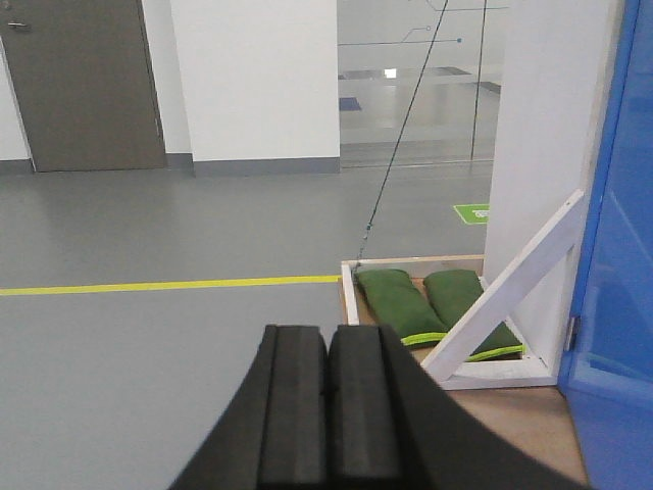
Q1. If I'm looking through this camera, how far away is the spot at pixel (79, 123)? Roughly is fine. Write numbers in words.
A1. Eleven feet.

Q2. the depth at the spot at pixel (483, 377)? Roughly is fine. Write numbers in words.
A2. Five feet.

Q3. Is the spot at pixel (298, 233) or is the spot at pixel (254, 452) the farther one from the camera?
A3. The spot at pixel (298, 233).

